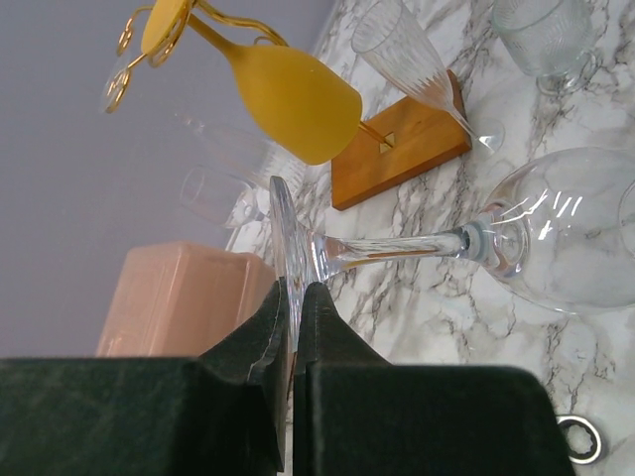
Query: Would the point at 580,370 be farther from the viewpoint than the point at 571,214? Answer in JSON.
Result: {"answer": true}
Query: Would the point at 424,189 be farther from the viewpoint than the point at 257,222? Answer in JSON.
Result: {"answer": false}
Query: Would the point at 577,16 be farther from the viewpoint than the point at 72,163? Answer in JSON.
Result: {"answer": false}
Query: Camera-to-point at 392,200 range in centimetres? Answer in JSON.
Result: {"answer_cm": 52.9}
